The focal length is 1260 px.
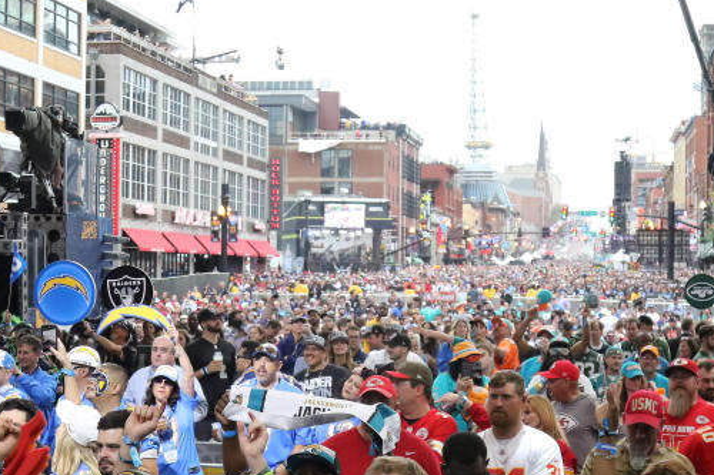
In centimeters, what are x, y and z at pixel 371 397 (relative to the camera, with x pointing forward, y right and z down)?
(740, 9, 94)

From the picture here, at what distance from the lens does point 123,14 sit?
67615 millimetres

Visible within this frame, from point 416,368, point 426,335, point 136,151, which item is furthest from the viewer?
point 136,151

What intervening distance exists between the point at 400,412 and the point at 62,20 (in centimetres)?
4396

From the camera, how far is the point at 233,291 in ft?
148

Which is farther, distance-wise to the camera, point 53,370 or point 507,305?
point 507,305

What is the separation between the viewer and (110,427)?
6.76m

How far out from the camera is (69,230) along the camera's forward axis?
1709 cm

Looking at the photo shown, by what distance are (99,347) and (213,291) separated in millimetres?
32025

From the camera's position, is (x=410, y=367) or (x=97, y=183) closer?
(x=410, y=367)

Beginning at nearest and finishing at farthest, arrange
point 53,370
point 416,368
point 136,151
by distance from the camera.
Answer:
point 416,368, point 53,370, point 136,151

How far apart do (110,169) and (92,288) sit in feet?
111

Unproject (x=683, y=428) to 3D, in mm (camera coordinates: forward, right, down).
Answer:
(8629, 2271, 1331)

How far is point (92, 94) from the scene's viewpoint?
2260 inches

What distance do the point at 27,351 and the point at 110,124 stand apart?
2075cm

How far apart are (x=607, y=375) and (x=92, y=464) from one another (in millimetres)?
7349

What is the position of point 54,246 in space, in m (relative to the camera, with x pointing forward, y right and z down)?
(17.01, -4.01, 0.12)

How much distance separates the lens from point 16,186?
17005mm

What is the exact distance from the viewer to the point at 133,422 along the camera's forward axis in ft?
21.1

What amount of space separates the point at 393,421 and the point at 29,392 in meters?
4.75

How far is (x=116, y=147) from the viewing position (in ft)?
173

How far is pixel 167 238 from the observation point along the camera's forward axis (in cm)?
6186

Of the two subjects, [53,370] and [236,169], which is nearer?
[53,370]
